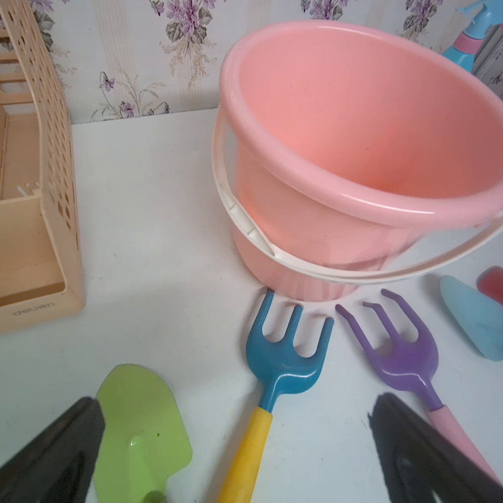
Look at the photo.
[request] What planar move lines the claw up with the bucket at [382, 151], no forward motion? (Unit: inches) Roughly is fine. Just the number. Count right and up as positive.
[reply] (6, 2)
[request] What planar move lines the claw up with the shovel at [144, 451], no forward motion? (Unit: inches) Roughly is fine. Just the number. Use signs: + is right and up.
[reply] (-3, -6)
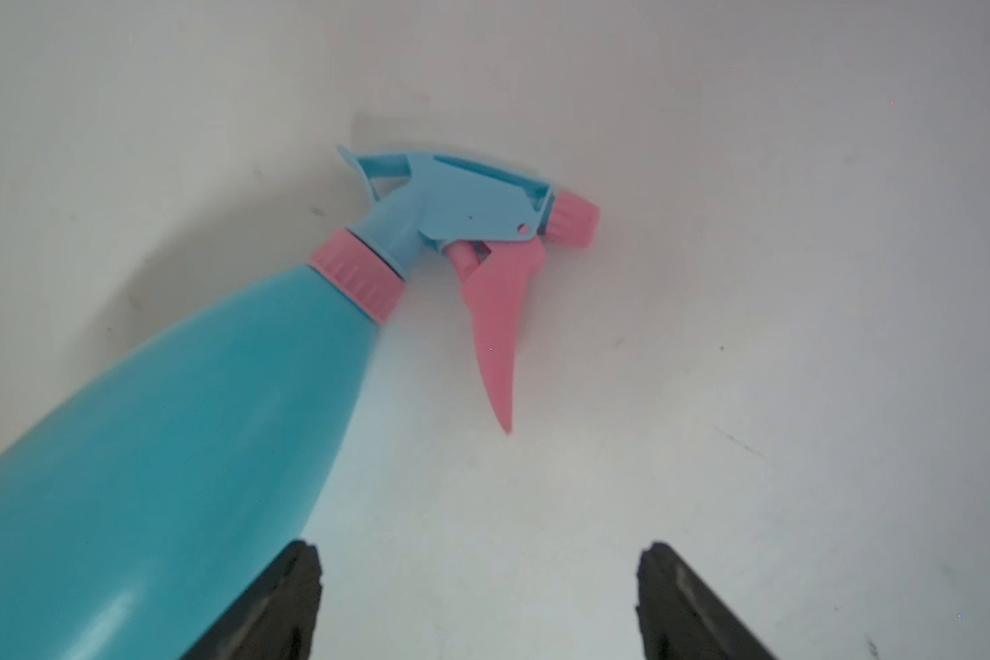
[request] What planar move lines the claw up with the blue spray bottle, no forward motion? (Unit: inches) Roughly is fine. Just the number. Positive means right and up.
[reply] (-3, 0)
